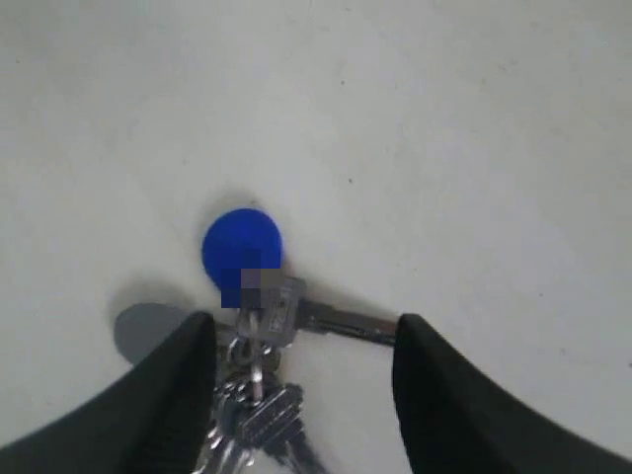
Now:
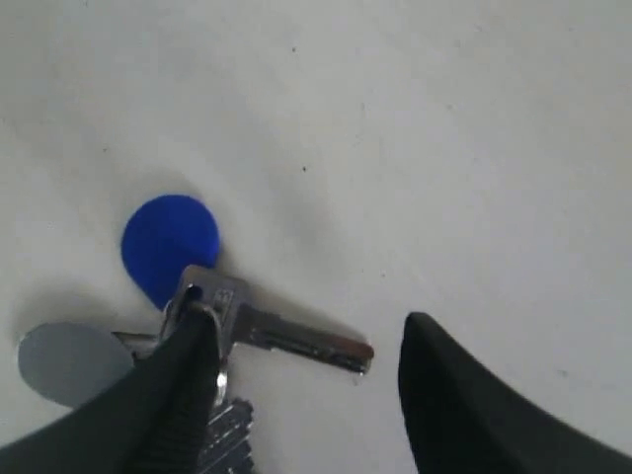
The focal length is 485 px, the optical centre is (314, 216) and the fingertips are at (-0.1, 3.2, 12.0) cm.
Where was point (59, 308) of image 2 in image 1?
[148, 292]
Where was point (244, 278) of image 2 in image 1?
[302, 277]
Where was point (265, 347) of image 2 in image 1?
[322, 332]
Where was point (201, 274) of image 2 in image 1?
[266, 276]
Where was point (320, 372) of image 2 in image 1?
[367, 351]
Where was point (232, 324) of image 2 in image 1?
[294, 315]
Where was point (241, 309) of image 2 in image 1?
[300, 302]
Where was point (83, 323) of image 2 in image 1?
[167, 303]
